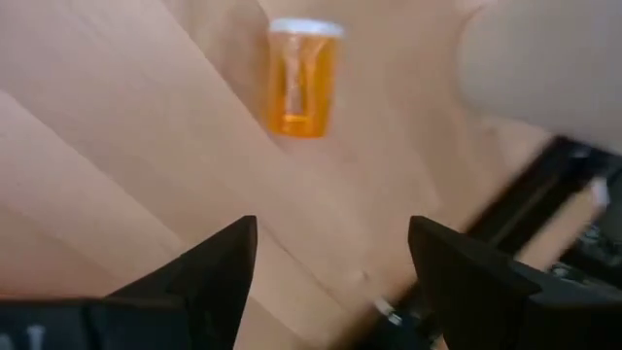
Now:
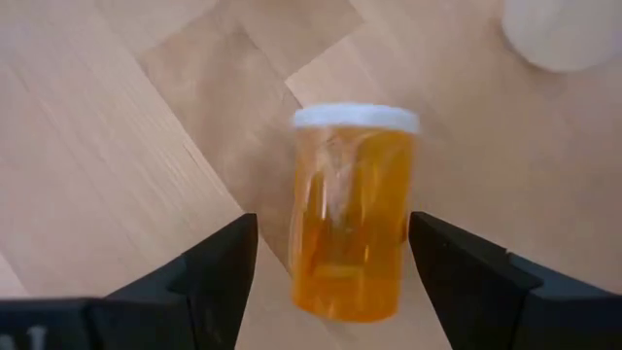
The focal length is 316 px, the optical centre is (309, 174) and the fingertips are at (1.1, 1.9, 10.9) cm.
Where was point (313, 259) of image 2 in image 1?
[282, 110]
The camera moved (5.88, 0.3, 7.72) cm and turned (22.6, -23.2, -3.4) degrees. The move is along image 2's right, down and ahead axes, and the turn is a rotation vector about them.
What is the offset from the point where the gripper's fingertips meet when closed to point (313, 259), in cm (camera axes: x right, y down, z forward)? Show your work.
Same point in image 1: (282, 110)
Lens distortion: small
With the camera's turn undone = (282, 110) rotated by (-22.6, 23.2, 3.4) degrees = (416, 240)
Parallax in x = 416 - 313 = 103 px
Pixels from centre = 416 - 309 = 107 px
Depth = (focal length × move right - pixels from centre × move ahead) / parallax = (316 × 5.88 - 107 × 7.72) / 103 = (1858.08 - 826.04) / 103 = 1032.04 / 103 = 10.0 cm
Right of the camera = (x - centre x) × depth / focal length = (313 - 309) × 10.0 / 316 = 0.1 cm
Down from the camera = (y - centre y) × depth / focal length = (259 - 174) × 10.0 / 316 = 2.7 cm
From the fingertips = (right, down, depth) - fingertips = (0.1, 2.7, 10.0) - (1.1, 1.9, 10.9) = (-1.0, 0.8, -0.9) cm
If I closed now, would that point be between the fingertips? yes
